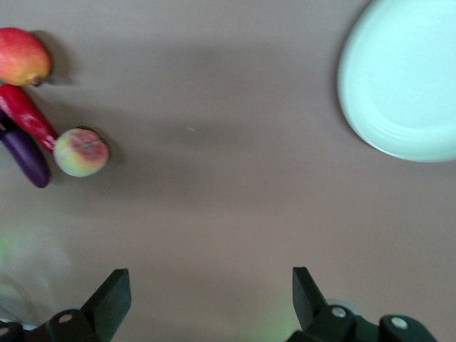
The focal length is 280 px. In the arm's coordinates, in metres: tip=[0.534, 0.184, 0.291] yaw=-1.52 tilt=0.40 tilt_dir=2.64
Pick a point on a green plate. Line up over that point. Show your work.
Green plate: at (406, 79)
Going straight down, the gripper lands at: (262, 130)
Error right in the picture ≈ 0.176 m
Error up in the picture ≈ 0.078 m
Picture right, in the arm's axes = (cos(yaw), sin(yaw)) = (cos(-1.52), sin(-1.52)) = (0.051, -0.999)
Picture up, in the arm's axes = (-sin(yaw), cos(yaw)) = (0.999, 0.051)
Move = error right × picture right + error up × picture up = 0.176 × (0.051, -0.999) + 0.078 × (0.999, 0.051) = (0.087, -0.172) m
New position = tip + move = (0.534, 0.184) + (0.087, -0.172) = (0.621, 0.012) m
Distance to move = √(0.087² + (-0.172)²) = 0.193 m
Lined up before the move (within 0.02 m)? 0.193 ≥ 0.02, so no
